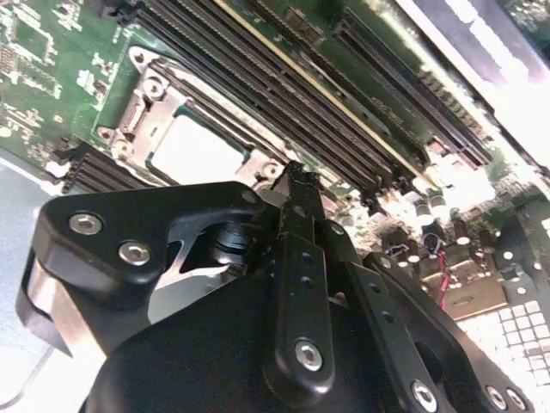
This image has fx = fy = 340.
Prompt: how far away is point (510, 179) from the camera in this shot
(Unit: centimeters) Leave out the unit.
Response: 16.3

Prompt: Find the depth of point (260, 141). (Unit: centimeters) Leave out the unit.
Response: 17.0

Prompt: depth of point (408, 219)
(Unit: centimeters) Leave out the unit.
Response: 19.2

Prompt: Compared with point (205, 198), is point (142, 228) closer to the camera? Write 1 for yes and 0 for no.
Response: 1

